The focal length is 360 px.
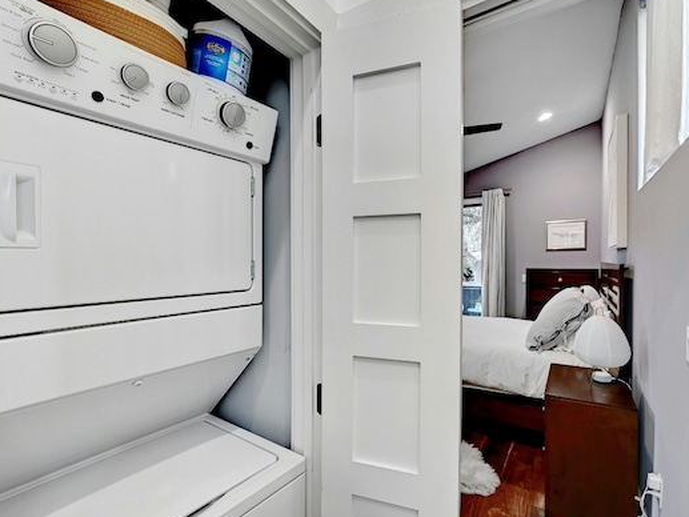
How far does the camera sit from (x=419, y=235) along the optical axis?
0.92 m

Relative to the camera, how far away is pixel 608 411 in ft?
5.14

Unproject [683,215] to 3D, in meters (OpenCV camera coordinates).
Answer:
(1.06, -0.14, 1.06)

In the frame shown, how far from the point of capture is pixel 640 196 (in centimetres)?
183

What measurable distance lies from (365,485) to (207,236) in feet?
2.65

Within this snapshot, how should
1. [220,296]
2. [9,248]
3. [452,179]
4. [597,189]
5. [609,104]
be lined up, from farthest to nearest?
[597,189]
[609,104]
[220,296]
[452,179]
[9,248]

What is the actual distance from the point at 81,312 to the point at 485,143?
180 inches

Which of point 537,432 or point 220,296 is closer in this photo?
point 220,296

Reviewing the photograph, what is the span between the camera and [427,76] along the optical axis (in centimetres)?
91

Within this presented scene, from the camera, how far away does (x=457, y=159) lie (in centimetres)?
87

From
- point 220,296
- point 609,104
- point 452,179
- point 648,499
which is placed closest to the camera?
point 452,179

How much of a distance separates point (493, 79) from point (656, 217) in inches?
79.4

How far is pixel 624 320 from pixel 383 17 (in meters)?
2.47

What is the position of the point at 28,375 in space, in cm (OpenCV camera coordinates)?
(-57, 21, 70)

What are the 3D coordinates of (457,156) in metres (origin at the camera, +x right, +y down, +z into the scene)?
(0.28, -0.25, 0.87)

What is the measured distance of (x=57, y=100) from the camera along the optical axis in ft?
2.41

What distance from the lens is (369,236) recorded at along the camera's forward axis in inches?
39.0

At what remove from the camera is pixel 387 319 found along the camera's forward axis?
0.96 m

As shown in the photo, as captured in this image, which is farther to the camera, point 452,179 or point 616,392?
point 616,392

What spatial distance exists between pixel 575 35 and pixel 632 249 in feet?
5.75

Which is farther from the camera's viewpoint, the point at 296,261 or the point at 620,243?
the point at 620,243

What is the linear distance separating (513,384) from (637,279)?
1040 mm

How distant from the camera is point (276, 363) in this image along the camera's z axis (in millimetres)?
1201
